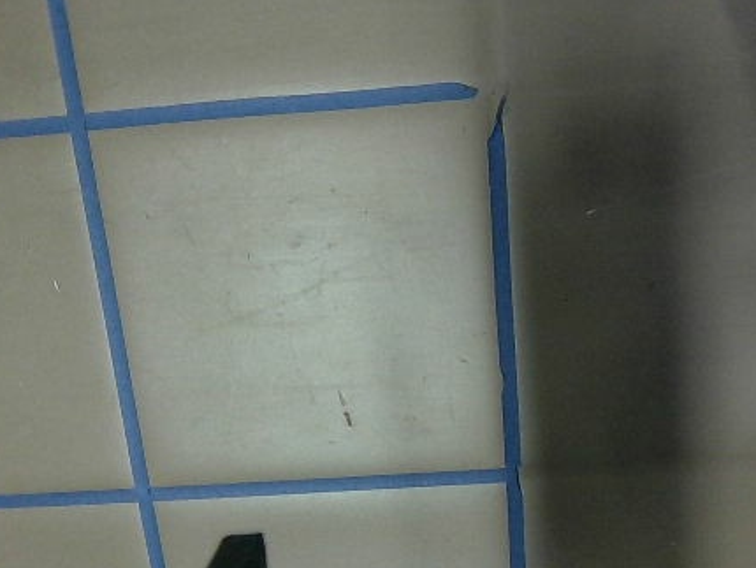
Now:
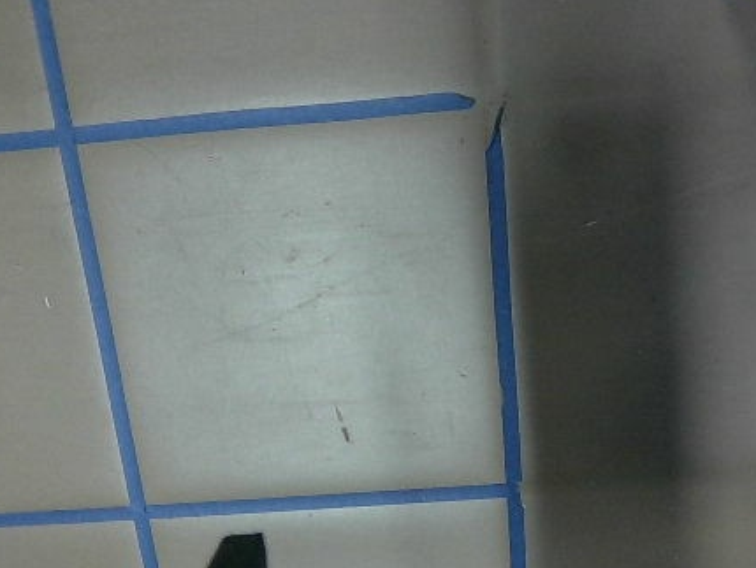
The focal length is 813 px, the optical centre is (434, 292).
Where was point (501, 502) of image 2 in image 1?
[501, 486]
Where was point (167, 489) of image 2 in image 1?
[171, 472]
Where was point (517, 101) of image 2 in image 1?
[519, 90]
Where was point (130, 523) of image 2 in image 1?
[135, 505]
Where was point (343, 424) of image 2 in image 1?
[346, 409]
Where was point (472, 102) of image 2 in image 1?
[474, 92]
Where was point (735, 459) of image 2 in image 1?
[731, 446]
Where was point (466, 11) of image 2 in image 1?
[470, 2]
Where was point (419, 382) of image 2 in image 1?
[421, 367]
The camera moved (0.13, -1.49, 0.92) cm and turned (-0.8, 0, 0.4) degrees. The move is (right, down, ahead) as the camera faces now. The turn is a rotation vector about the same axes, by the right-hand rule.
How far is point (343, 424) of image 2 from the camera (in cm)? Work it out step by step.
Same point in image 1: (346, 409)
Lens distortion: small
Without the rotation = (346, 409) rotated by (0.8, 0, -0.4) degrees = (347, 398)
Shift in y = 398 − 424 = -26 px
Pixels from centre = 398 − 292 = 106 px
Depth = (focal length × move down − pixels from centre × move ahead) ÷ shift = (813 × (-1.49) − 106 × 0.92) ÷ (-26) = (-1211.37 − 97.52) ÷ (-26) = -1308.89 ÷ (-26) = 50.3 cm
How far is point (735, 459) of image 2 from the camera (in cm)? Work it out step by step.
Same point in image 1: (731, 446)
Lens distortion: small
Without the rotation = (731, 446) rotated by (0.8, 0, -0.4) degrees = (731, 432)
Shift in y = 432 − 459 = -27 px
Pixels from centre = 432 − 292 = 140 px
Depth = (focal length × move down − pixels from centre × move ahead) ÷ shift = (813 × (-1.49) − 140 × 0.92) ÷ (-27) = (-1211.37 − 128.8) ÷ (-27) = -1340.17 ÷ (-27) = 49.6 cm
